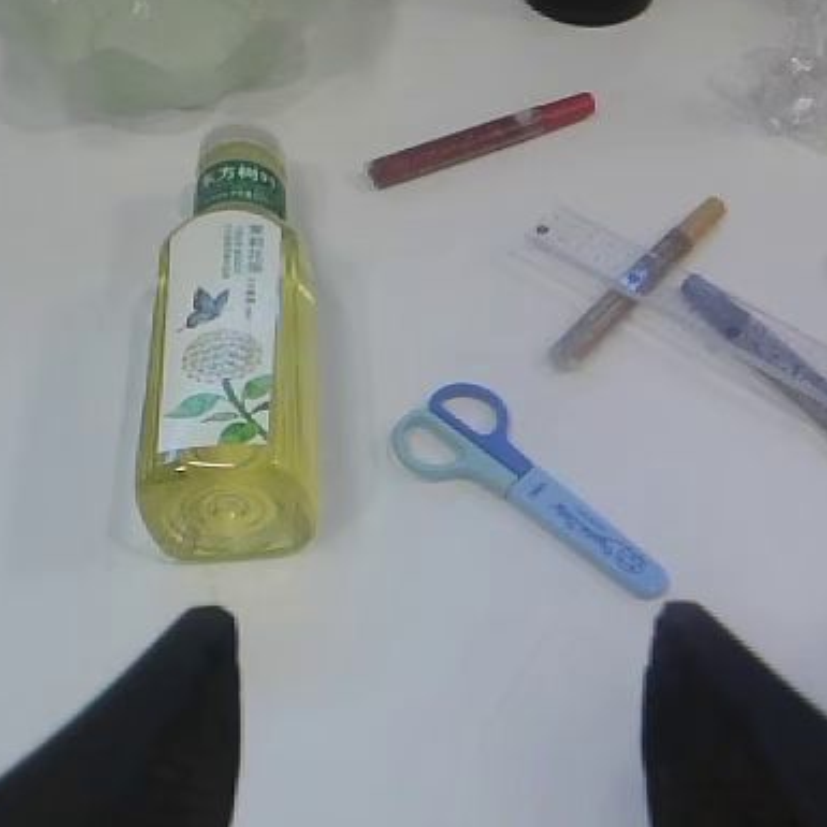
L/R offset from the jaws to the bottle at (228, 467):
Left by 6.8 cm
finger-to-scissors at (490, 460) gap:
30.1 cm
forward end effector travel left to the gold glue pen at (651, 267):
37.6 cm
the gold glue pen at (651, 267) L/R of the gripper:
Right
